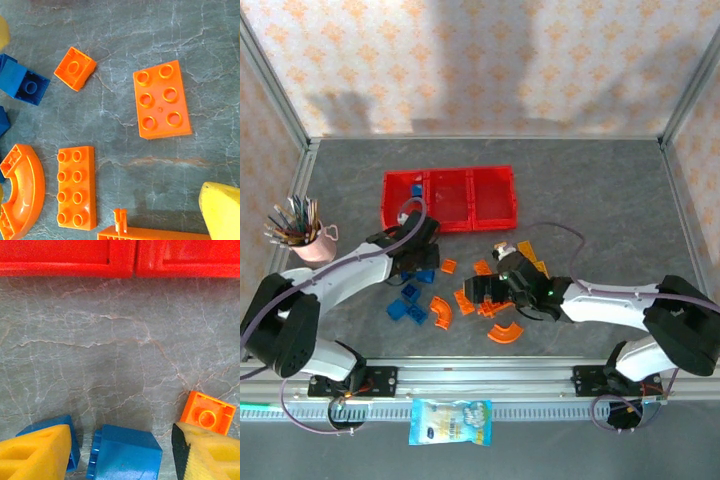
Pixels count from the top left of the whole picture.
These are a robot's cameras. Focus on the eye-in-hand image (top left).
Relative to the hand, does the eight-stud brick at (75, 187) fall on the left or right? left
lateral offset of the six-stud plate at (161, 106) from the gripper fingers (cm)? right 3.9 centimetres
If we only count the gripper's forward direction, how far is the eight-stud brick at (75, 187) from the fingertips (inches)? ~1.9 inches
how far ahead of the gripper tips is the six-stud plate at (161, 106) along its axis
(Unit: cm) ~4.9 centimetres
